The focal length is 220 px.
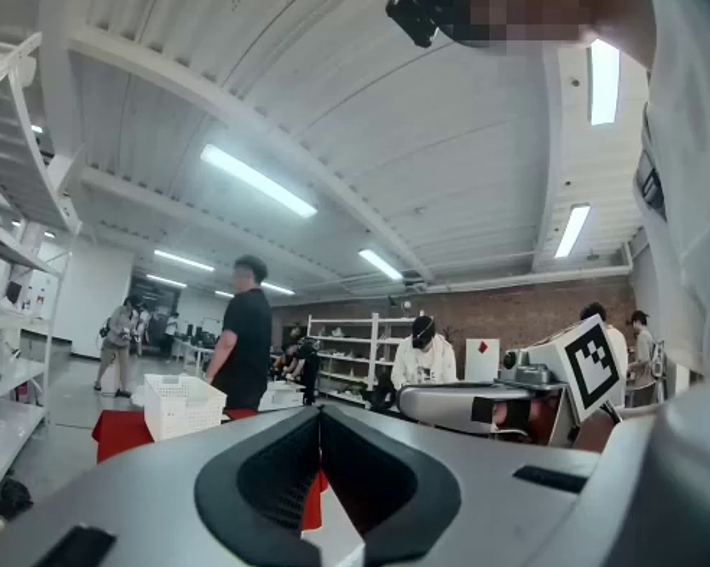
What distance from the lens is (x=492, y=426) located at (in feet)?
0.472

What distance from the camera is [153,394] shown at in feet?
1.735

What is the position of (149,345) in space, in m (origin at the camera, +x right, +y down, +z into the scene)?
(-5.793, 1.728, 4.447)

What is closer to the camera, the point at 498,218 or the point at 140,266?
the point at 498,218

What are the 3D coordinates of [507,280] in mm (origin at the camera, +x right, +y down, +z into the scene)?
(2766, -81, 3679)

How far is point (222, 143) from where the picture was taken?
1689mm

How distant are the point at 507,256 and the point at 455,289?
1.187m

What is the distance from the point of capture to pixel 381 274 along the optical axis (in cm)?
489.1

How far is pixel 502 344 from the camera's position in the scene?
3.664 m

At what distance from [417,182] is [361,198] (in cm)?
66.4

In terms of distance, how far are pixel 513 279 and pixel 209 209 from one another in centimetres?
512.2

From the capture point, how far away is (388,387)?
3.366 metres

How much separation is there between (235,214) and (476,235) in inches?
140.99

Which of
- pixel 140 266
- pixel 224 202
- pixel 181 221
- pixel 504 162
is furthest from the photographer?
pixel 140 266

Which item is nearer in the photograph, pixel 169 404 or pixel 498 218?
pixel 169 404

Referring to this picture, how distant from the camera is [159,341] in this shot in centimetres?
467.7

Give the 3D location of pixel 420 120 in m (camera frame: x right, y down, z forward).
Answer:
(0.559, -1.302, 1.548)

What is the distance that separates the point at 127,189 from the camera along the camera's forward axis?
183.1 cm

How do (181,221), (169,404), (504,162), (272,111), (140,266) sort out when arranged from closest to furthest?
1. (169,404)
2. (272,111)
3. (504,162)
4. (181,221)
5. (140,266)

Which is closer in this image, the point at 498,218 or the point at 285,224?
the point at 498,218

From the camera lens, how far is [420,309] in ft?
15.553

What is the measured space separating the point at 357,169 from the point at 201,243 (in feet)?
11.497

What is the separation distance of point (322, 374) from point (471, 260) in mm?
4065
